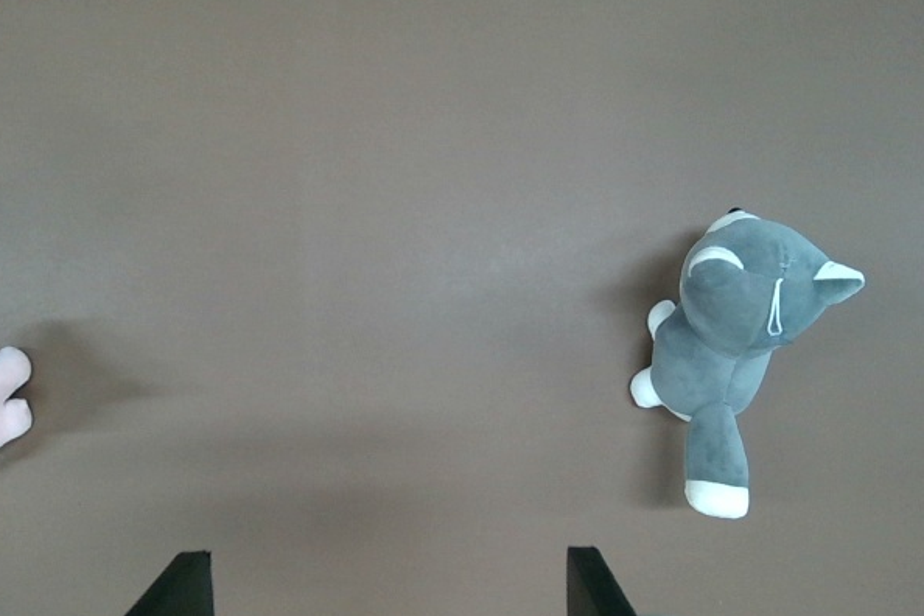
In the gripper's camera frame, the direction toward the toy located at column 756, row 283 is up.
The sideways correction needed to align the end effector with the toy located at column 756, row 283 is 10.8 inches to the right.
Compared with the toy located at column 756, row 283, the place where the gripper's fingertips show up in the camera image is lower.
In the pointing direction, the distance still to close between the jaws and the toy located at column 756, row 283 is 12.5 inches.
